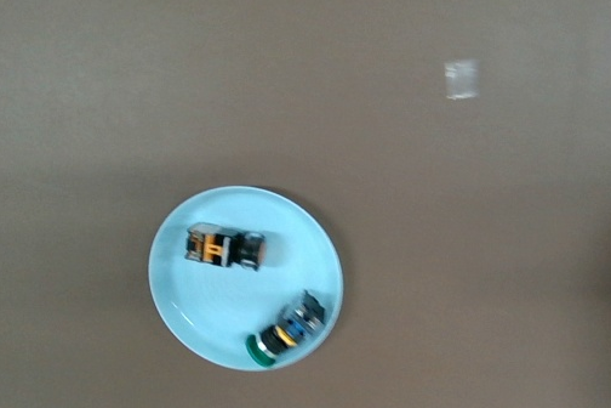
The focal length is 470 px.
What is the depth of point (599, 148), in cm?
40.5
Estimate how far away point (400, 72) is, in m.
0.397
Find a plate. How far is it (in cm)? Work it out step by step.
Location: (210, 305)
Edge pixels: (149, 278), (342, 278)
Apparent size = 342 − 149 = 193 px
True size ≈ 18.7 cm
Distance from the camera = focal length × true size ÷ apparent size = 470 × 18.7 ÷ 193 = 45.5 cm
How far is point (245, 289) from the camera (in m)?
0.463
